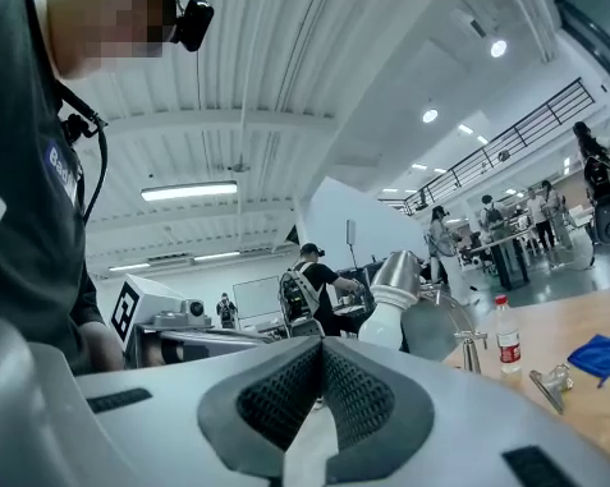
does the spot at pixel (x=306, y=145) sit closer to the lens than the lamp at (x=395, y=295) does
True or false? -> false
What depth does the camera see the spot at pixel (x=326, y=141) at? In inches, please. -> 81.6 in from the camera.
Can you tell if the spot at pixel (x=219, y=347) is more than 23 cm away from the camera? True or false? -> false
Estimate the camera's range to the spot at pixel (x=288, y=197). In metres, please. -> It's roughly 3.438 m from the lens.
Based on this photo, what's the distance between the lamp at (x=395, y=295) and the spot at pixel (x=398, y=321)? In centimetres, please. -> Best guess: 3.1 cm.
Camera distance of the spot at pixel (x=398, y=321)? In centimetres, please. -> Close to 19.2 cm.
